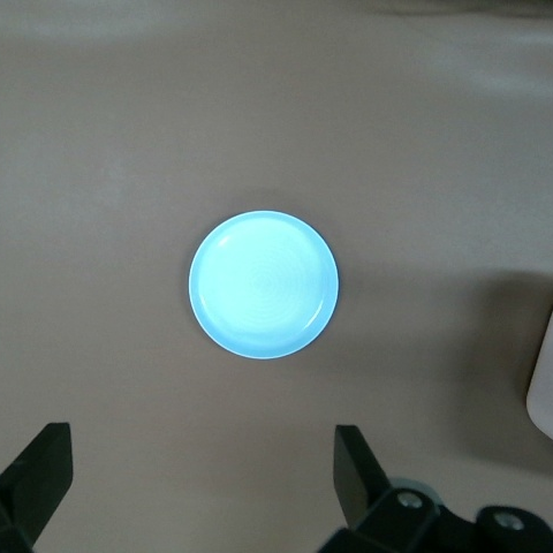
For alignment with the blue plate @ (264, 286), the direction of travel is right.
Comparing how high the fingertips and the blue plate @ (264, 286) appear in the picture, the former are lower.
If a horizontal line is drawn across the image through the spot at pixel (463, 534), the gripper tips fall above it.
